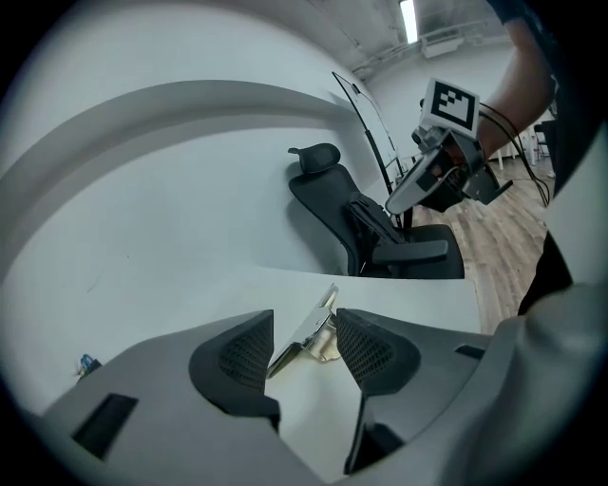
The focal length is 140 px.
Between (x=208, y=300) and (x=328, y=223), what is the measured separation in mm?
607

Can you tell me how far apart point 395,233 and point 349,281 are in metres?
0.697

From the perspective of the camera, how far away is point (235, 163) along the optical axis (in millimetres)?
565

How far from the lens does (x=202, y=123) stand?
45.4 cm

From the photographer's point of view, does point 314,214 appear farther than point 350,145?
No

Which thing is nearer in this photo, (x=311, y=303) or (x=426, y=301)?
(x=426, y=301)

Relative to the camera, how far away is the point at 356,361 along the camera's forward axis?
0.071m

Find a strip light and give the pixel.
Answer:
(408, 20)

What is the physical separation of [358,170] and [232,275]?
156.6 centimetres

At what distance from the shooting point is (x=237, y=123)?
1.881 ft

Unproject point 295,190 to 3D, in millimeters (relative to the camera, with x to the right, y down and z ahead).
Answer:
(-41, -240, 645)

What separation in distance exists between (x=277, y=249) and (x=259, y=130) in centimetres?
66.4

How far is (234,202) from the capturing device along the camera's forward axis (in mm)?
557

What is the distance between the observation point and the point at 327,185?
0.781m

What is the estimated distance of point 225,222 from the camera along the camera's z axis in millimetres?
528

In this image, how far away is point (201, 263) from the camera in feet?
1.486

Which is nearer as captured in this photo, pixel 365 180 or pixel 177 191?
pixel 177 191

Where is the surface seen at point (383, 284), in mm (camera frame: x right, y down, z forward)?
(130, 71, 215)
